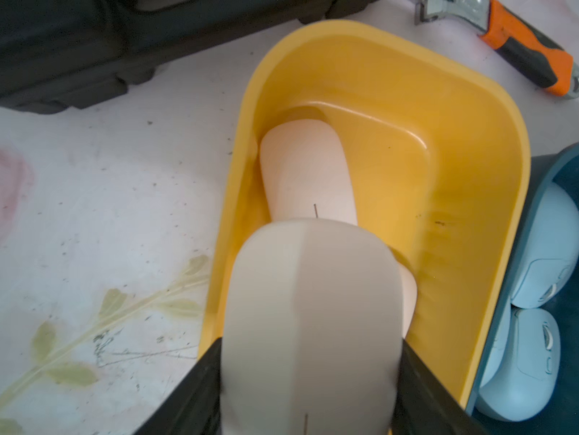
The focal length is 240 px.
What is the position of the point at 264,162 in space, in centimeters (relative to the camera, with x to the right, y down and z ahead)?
(-1.5, -3.2, 15.2)

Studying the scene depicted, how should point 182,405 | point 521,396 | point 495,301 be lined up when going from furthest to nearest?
point 521,396, point 495,301, point 182,405

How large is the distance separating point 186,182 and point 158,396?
146 millimetres

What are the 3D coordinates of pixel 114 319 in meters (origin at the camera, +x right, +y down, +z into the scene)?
(-0.115, 0.063, 0.172)

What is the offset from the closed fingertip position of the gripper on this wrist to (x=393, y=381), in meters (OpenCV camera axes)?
(0.023, -0.004, -0.026)

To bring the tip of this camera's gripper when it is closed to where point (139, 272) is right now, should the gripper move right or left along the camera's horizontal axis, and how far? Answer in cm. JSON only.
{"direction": "left", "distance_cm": 10.6}

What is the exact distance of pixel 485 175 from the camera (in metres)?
0.144

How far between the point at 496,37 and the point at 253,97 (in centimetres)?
20.0

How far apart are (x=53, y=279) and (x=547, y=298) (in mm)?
375

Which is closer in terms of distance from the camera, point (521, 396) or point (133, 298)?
point (133, 298)

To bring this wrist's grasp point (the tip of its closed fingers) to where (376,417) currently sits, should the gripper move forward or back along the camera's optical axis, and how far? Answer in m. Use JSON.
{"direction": "back", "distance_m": 0.028}

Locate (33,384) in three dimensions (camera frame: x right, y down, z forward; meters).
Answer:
(-0.164, 0.100, 0.172)

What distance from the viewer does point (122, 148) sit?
0.157 metres

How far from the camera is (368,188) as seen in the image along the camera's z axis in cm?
18.0

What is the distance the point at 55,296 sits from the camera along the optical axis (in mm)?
165

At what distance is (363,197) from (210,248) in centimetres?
11.6

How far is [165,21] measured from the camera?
109mm

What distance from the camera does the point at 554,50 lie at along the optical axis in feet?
0.567

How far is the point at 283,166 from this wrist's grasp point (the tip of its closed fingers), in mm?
95

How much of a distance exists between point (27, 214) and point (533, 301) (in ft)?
1.240

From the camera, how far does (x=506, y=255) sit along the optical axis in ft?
0.439

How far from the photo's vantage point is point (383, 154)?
17.7 cm

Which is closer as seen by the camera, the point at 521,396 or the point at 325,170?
the point at 325,170

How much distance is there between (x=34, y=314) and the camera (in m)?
0.165

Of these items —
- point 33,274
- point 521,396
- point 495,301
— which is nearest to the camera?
point 495,301

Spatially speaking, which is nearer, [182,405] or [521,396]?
[182,405]

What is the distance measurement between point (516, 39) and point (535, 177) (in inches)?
4.40
